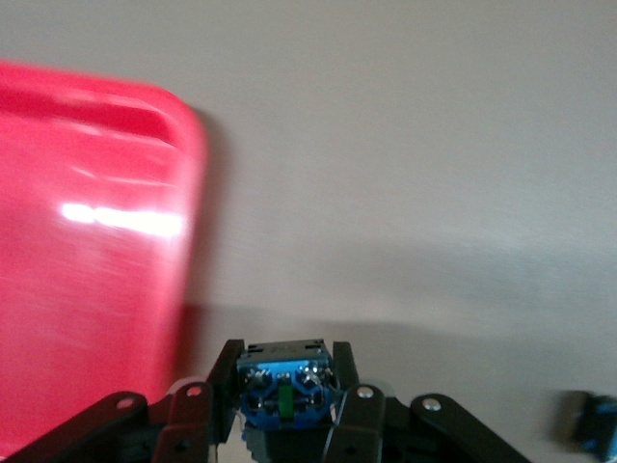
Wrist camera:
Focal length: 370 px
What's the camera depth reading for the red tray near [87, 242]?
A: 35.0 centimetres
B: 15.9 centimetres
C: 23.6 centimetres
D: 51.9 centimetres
C
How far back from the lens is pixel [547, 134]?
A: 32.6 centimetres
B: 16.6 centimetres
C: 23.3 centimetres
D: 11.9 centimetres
C
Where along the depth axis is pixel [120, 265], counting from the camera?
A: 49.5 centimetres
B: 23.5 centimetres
B
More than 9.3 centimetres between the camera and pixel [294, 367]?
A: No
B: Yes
B
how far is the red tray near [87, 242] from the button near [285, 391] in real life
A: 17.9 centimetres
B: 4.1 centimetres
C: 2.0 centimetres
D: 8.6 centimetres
A
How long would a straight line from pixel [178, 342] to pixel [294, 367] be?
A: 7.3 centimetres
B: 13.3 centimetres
B
